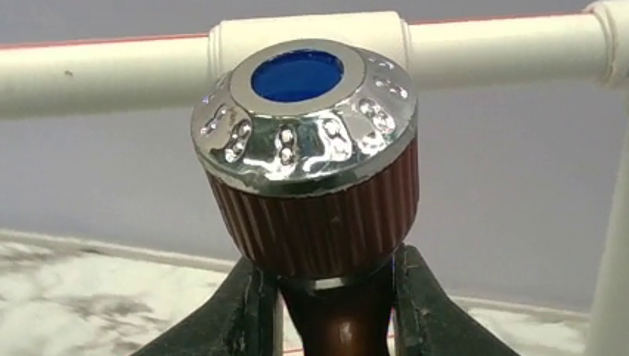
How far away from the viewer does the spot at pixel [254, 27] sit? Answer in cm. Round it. 21 centimetres.
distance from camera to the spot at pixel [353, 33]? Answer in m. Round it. 0.20 metres.
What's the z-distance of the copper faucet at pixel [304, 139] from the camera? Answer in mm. 103 millimetres.
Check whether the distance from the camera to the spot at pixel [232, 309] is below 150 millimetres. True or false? True.
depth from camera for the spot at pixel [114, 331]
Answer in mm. 647 millimetres.
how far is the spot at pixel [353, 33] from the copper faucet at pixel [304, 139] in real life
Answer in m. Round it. 0.11 metres.
